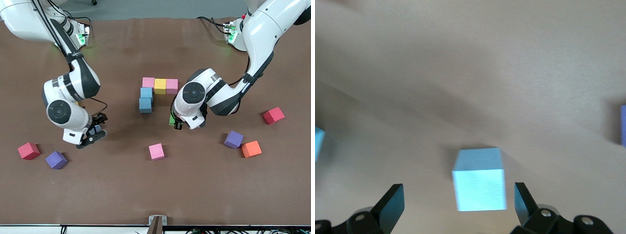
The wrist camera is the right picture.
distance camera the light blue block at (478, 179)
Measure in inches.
9.3 in
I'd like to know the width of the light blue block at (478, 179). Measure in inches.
2.5 in
